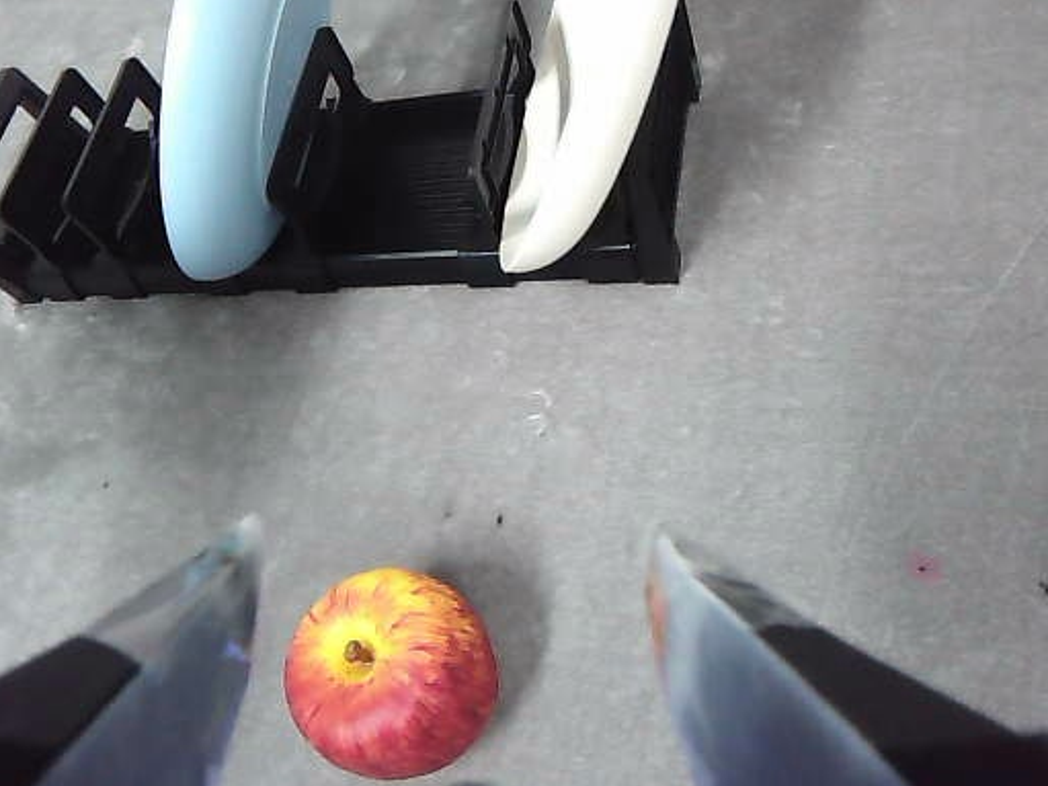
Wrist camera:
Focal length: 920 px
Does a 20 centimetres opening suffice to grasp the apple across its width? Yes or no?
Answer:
Yes.
